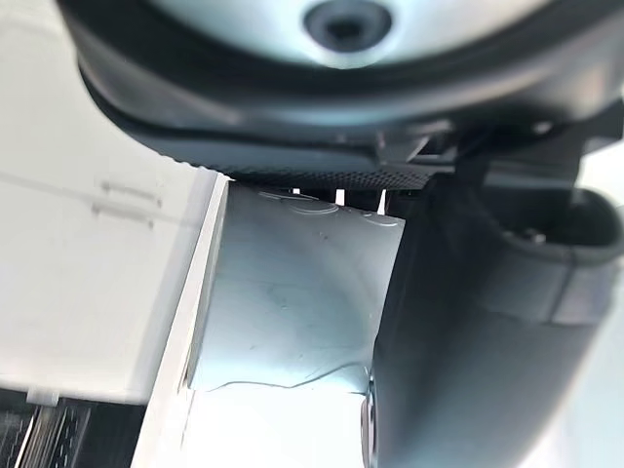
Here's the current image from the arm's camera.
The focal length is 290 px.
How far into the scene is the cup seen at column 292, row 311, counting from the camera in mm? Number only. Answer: 87
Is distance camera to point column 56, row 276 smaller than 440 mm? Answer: no
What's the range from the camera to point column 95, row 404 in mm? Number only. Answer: 616
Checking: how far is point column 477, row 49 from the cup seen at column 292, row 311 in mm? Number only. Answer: 72
